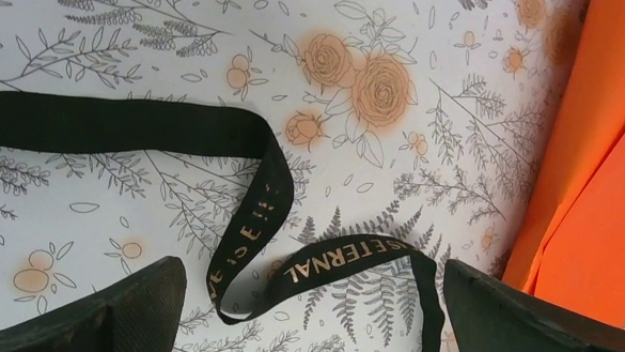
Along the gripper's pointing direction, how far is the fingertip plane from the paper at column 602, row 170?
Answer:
roughly 0.125 m
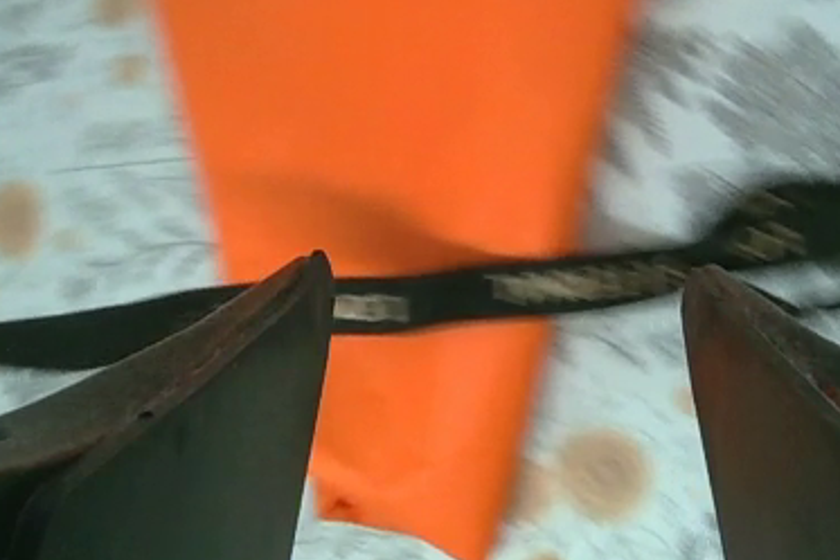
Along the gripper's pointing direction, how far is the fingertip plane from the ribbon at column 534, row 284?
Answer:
roughly 0.113 m
